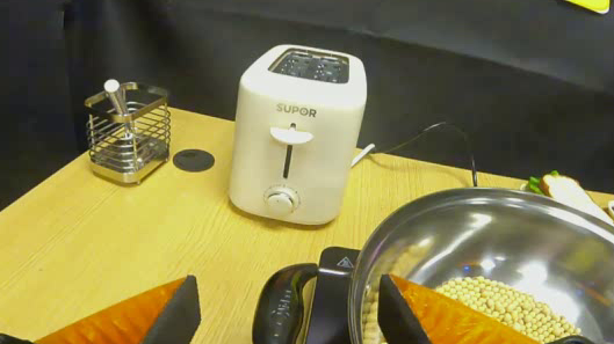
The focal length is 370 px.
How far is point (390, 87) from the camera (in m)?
0.607
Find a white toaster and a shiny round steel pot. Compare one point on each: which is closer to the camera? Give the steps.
White toaster: pixel (303, 86), depth ≈ 31.6 cm
Shiny round steel pot: pixel (478, 231), depth ≈ 25.9 cm
Depths: 25.9 < 31.6
Answer: shiny round steel pot
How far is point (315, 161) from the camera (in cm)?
32.4
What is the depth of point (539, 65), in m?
0.553
